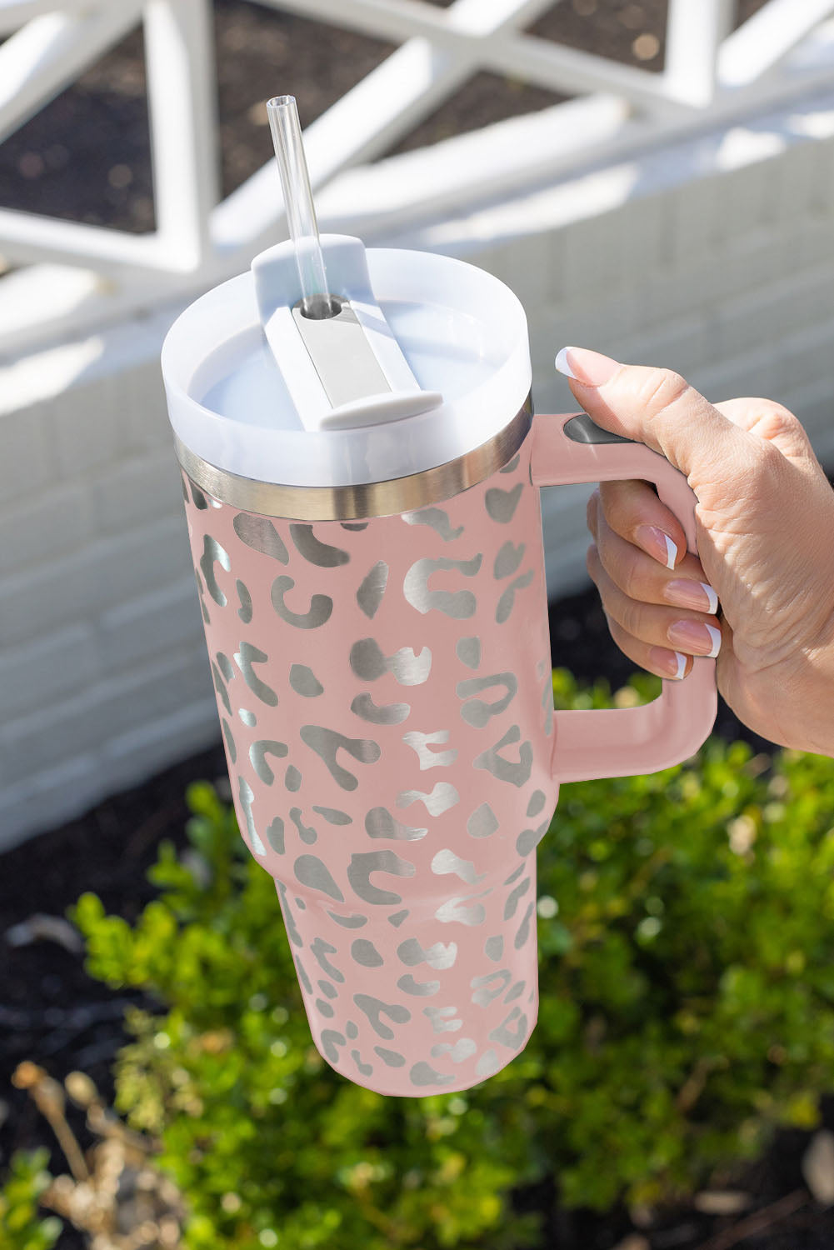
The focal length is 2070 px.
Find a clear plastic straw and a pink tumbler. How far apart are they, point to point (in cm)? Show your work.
Clear plastic straw: at (299, 207), depth ≈ 53.9 cm
Pink tumbler: at (394, 635), depth ≈ 55.1 cm
Gap in the image plane ≈ 11.4 cm
Depth gap = 55.1 − 53.9 = 1.2 cm
Total distance = √(gap in the image plane² + depth gap²) = √(11.4² + 1.2²) = 11.5 cm
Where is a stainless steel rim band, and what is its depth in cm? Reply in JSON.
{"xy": [364, 492], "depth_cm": 52.7}
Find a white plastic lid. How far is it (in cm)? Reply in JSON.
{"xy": [431, 342], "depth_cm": 56.9}
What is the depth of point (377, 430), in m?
0.521
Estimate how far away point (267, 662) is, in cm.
56.3
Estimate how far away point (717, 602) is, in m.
0.648
